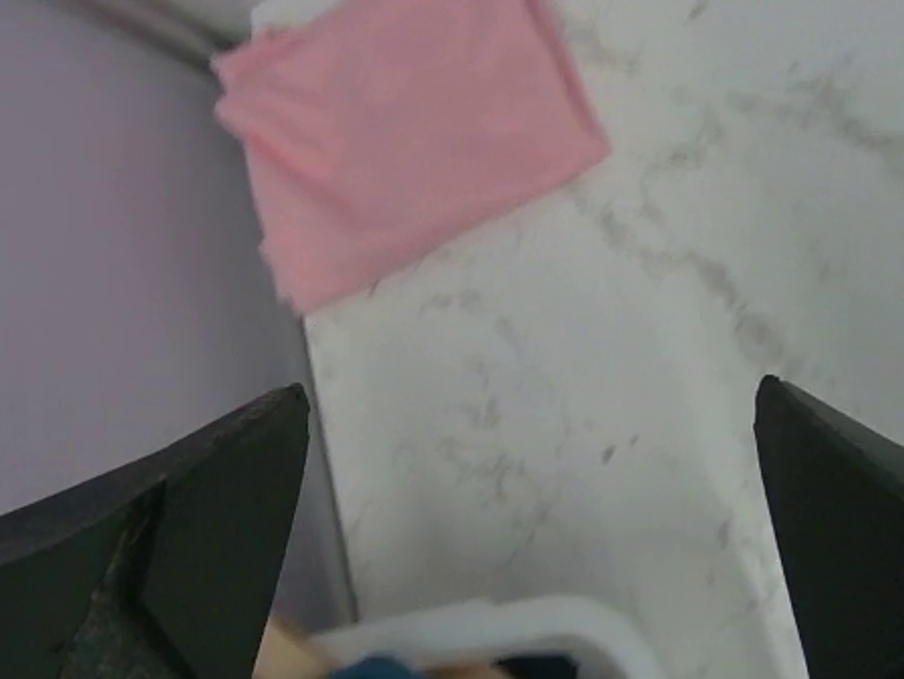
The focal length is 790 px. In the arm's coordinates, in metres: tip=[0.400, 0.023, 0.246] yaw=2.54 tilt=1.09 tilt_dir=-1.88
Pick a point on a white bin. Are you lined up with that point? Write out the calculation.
White bin: at (506, 623)
Where the gripper would land if lowered straight down: (794, 398)
Offset right in the picture ≈ -0.086 m
Offset up in the picture ≈ -0.083 m
Picture right, in the arm's axes = (cos(yaw), sin(yaw)) = (cos(2.54), sin(2.54)) = (-0.824, 0.566)
Picture up, in the arm's axes = (-sin(yaw), cos(yaw)) = (-0.566, -0.824)
Move = offset right × picture right + offset up × picture up = -0.086 × (-0.824, 0.566) + (-0.083) × (-0.566, -0.824) = (0.118, 0.020) m
Target = tip + move = (0.400, 0.023) + (0.118, 0.020) = (0.518, 0.043) m
Distance to move = √(0.118² + 0.020²) = 0.120 m
Lined up (within 0.02 m)? 0.120 ≥ 0.02, so no
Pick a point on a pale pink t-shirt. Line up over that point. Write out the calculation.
Pale pink t-shirt: at (415, 113)
Where the gripper would land if lowered straight down: (794, 398)
Offset right in the picture ≈ -0.196 m
Offset up in the picture ≈ 0.163 m
Picture right, in the arm's axes = (cos(yaw), sin(yaw)) = (cos(2.54), sin(2.54)) = (-0.824, 0.566)
Picture up, in the arm's axes = (-sin(yaw), cos(yaw)) = (-0.566, -0.824)
Move = offset right × picture right + offset up × picture up = -0.196 × (-0.824, 0.566) + 0.163 × (-0.566, -0.824) = (0.069, -0.245) m
Target = tip + move = (0.400, 0.023) + (0.069, -0.245) = (0.469, -0.222) m
Distance to move = √(0.069² + (-0.245)²) = 0.255 m
Lined up to begin with (within 0.02 m)? 0.255 ≥ 0.02, so no
